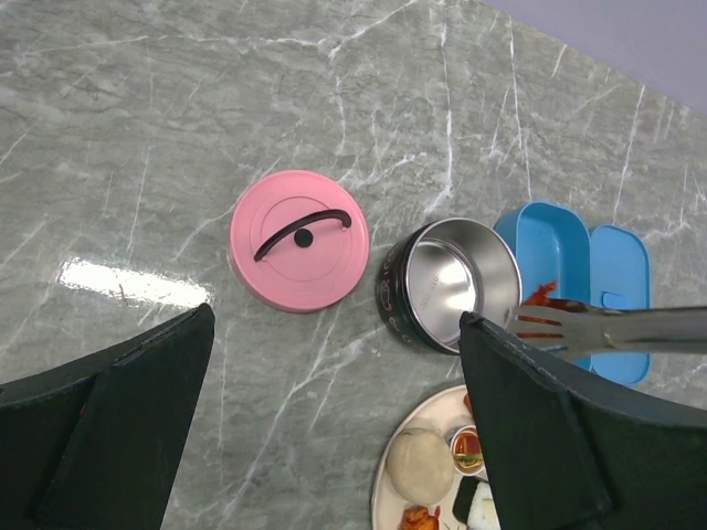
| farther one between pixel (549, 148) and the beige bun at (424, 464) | Pixel (549, 148). |
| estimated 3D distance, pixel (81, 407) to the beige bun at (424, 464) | 318mm. |
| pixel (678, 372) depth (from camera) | 538mm. |
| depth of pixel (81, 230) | 326mm. |
